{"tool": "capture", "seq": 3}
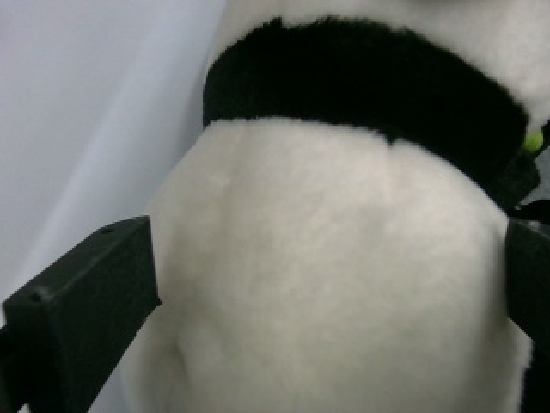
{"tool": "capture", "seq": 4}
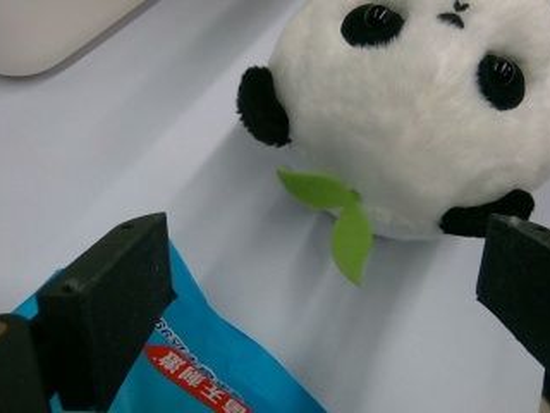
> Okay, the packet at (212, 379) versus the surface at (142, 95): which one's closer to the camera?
packet at (212, 379)
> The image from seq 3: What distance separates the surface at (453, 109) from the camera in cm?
10.8
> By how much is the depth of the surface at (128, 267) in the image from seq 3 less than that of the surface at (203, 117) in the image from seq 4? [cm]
15.8
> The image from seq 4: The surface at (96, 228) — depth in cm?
19.9
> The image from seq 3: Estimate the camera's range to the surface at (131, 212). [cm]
20.2
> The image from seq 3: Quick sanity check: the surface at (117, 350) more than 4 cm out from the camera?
Yes
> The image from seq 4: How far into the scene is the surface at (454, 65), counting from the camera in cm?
12.3
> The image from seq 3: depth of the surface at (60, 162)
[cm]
20.7
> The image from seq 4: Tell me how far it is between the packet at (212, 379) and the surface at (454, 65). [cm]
13.3
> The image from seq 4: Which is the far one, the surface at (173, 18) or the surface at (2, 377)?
surface at (173, 18)
